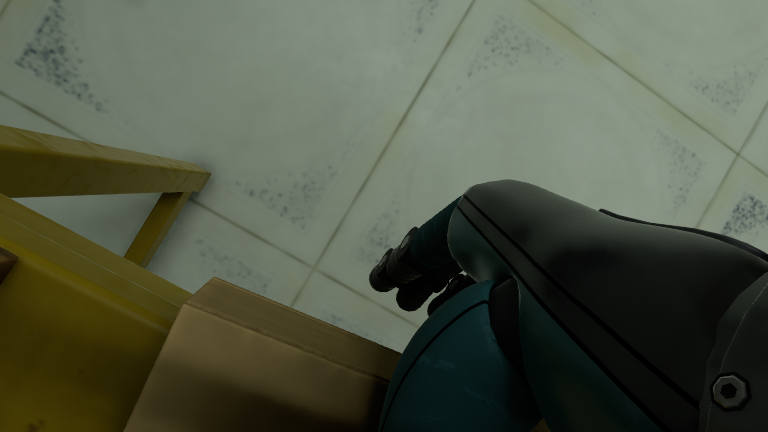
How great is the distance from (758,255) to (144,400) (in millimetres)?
129

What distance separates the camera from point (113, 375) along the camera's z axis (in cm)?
14.2

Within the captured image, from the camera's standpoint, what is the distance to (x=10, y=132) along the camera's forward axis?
27.5 cm

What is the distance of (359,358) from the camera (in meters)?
0.13

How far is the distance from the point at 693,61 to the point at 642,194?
270mm

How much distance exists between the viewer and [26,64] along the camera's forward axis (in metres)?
0.68

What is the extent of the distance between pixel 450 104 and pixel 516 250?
72.7 centimetres

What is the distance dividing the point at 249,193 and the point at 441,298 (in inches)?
23.19

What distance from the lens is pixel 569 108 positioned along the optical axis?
81.9 cm

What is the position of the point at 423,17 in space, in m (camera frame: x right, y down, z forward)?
(0.068, -0.340, 0.769)

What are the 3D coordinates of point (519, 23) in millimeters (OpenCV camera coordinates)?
(240, -341, 795)

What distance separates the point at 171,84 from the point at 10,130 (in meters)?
0.47

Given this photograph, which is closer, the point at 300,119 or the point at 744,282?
the point at 744,282

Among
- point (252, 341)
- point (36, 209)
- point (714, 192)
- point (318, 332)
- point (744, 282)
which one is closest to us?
point (744, 282)

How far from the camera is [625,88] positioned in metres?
0.83

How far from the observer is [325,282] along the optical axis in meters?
0.77

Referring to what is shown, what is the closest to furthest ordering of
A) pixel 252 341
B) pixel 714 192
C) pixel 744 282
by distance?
pixel 744 282, pixel 252 341, pixel 714 192

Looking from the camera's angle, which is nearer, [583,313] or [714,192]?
[583,313]

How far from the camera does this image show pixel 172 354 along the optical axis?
0.363 ft

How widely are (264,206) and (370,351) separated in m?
0.64

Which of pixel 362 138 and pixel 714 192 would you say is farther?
pixel 714 192

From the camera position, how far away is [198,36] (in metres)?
0.72

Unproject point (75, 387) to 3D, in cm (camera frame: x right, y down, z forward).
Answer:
(-9.7, 5.4, 14.1)
